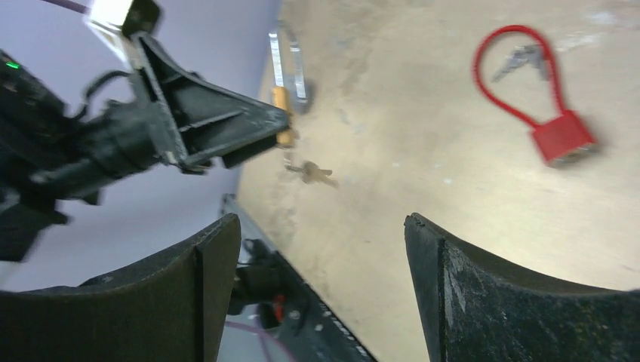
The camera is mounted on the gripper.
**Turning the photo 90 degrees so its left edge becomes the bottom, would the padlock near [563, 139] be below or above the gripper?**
above

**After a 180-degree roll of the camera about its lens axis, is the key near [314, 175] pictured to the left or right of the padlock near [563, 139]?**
right

